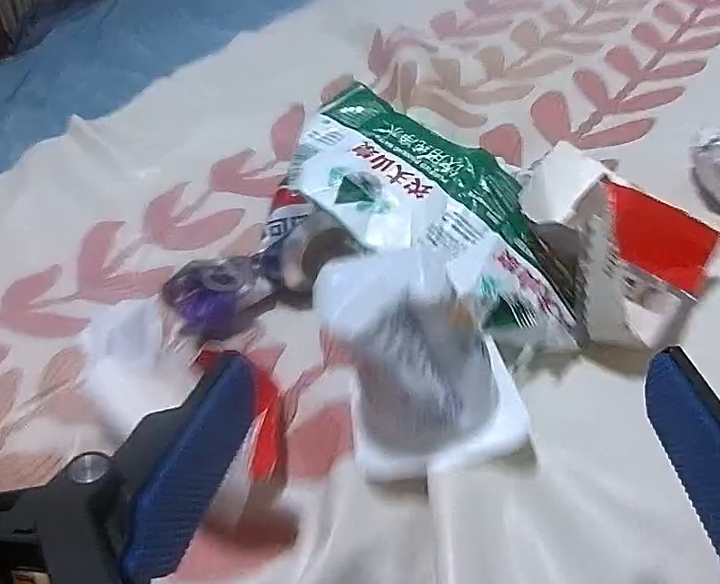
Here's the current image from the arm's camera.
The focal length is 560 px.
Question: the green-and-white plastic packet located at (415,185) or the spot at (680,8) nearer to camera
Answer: the green-and-white plastic packet located at (415,185)

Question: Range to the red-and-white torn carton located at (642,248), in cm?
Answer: about 23.3 cm

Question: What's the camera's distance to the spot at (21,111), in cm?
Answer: about 78.4 cm

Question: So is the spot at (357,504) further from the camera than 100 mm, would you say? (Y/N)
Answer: Y

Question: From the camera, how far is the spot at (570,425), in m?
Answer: about 0.206 m

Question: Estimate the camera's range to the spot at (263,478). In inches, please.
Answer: about 8.5 in

